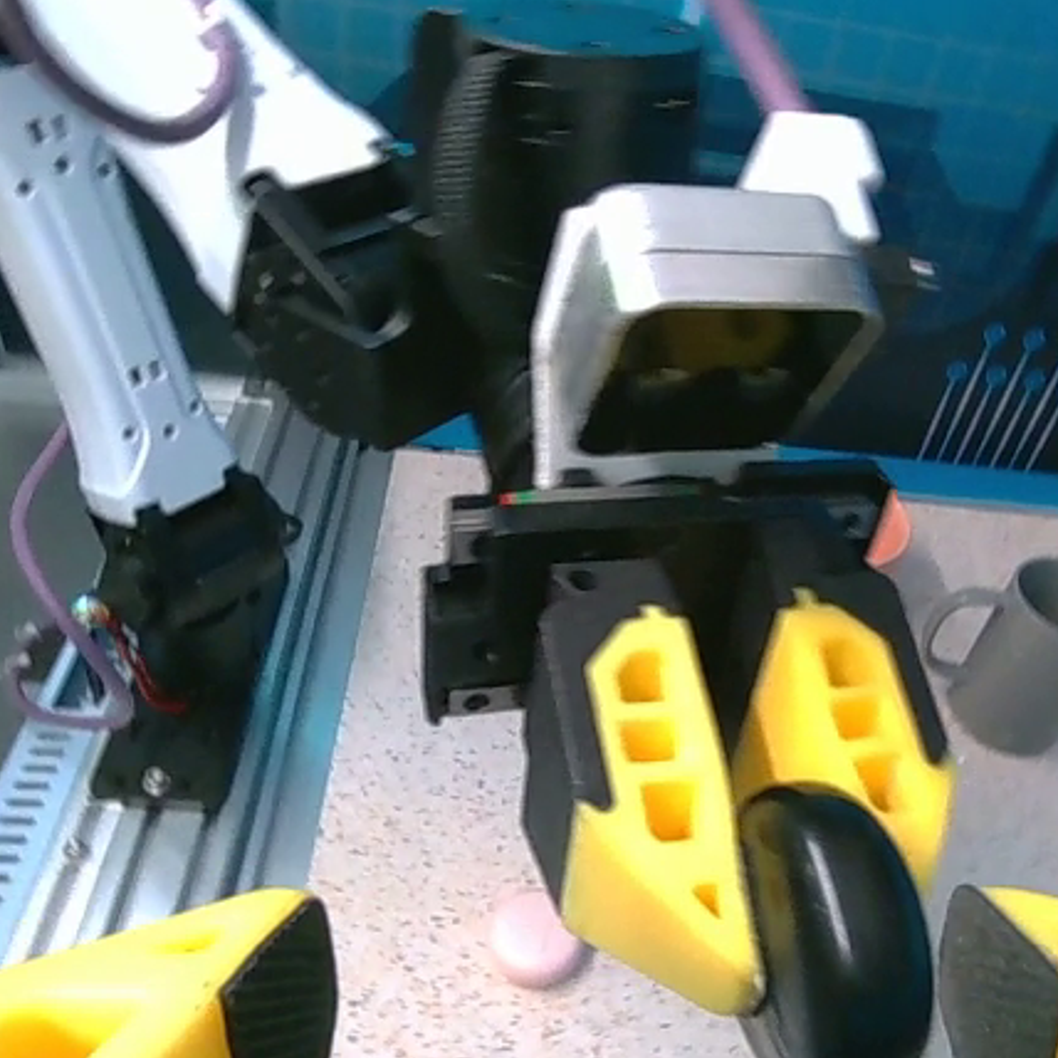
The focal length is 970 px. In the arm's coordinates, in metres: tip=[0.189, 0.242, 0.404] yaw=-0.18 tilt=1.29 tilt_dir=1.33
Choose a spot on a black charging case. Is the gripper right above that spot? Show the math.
Black charging case: pixel (836, 947)
Spot straight below the gripper: below the image
Gap right in the image: about 0.035 m
Gap up in the image: about 0.020 m
Image right, in the arm's axes = (cos(yaw), sin(yaw)) = (cos(-0.18), sin(-0.18)) = (0.984, -0.179)
Image up, in the arm's axes = (-sin(yaw), cos(yaw)) = (0.179, 0.984)
Move = gap right * image right + gap up * image up = 0.035 * (0.984, -0.179) + 0.020 * (0.179, 0.984) = (0.038, 0.013) m
New position = tip + move = (0.189, 0.242) + (0.038, 0.013) = (0.227, 0.255) m
Distance to move = sqrt(0.038^2 + 0.013^2) = 0.040 m
Lined up (within 0.02 m)? 0.040 >= 0.02, so no
